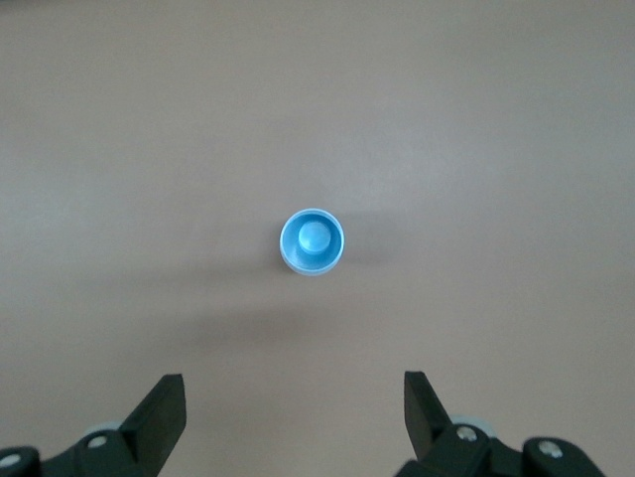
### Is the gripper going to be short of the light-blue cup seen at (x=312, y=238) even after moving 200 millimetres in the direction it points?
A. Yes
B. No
A

